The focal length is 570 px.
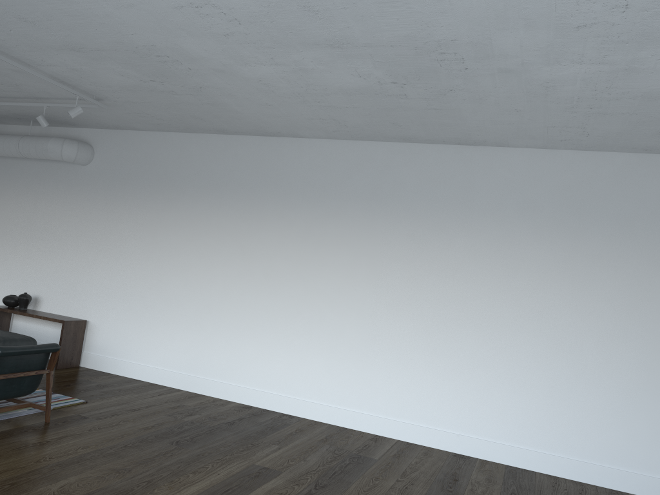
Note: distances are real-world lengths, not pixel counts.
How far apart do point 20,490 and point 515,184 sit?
5.04m

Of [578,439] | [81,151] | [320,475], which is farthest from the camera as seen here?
[81,151]

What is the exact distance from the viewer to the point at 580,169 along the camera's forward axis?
5759mm

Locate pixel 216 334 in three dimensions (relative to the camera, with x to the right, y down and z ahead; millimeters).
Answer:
(-1379, 1057, 6967)

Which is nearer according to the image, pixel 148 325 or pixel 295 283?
pixel 295 283

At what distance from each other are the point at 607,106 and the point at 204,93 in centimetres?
362

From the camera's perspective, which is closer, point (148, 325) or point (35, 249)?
point (148, 325)

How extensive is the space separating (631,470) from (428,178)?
136 inches

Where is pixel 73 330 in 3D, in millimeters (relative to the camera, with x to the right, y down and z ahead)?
(-3313, 1079, 7392)

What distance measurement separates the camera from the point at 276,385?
261 inches

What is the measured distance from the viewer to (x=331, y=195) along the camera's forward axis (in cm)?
664

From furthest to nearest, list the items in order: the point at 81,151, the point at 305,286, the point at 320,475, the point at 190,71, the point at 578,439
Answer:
the point at 81,151, the point at 305,286, the point at 578,439, the point at 190,71, the point at 320,475

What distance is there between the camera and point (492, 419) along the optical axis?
5.80 m

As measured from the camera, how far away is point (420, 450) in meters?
5.80

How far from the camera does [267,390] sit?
262 inches

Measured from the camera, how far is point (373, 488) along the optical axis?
4.50 m

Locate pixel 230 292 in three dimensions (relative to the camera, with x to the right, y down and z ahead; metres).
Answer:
(-1.21, 0.55, 6.96)

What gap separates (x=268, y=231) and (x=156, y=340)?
2.05 meters

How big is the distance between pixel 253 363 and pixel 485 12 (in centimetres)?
476

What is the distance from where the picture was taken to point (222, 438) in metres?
5.27

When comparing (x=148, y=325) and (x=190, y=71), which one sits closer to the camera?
(x=190, y=71)

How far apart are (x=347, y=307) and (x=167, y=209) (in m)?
2.74

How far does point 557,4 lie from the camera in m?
3.11
